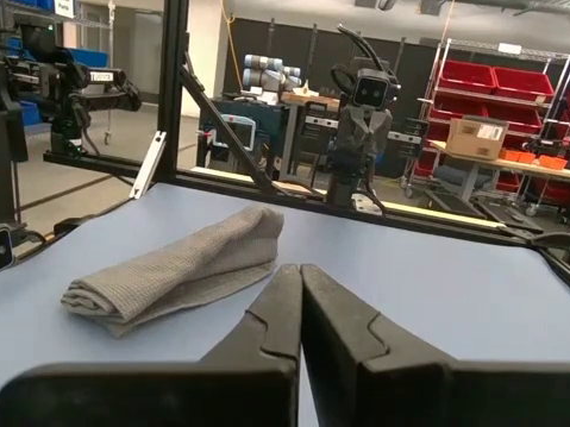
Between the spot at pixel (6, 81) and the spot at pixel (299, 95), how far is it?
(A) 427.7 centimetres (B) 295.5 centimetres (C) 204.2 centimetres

(C)

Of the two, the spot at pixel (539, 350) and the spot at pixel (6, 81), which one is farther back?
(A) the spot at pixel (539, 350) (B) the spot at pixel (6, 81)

(B)

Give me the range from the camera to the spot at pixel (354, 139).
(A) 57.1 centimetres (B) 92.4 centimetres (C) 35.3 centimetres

(A)

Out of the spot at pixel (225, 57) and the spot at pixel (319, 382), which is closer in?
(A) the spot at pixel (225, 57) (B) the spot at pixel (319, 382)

(B)

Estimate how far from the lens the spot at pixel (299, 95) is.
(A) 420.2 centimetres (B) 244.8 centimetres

(B)

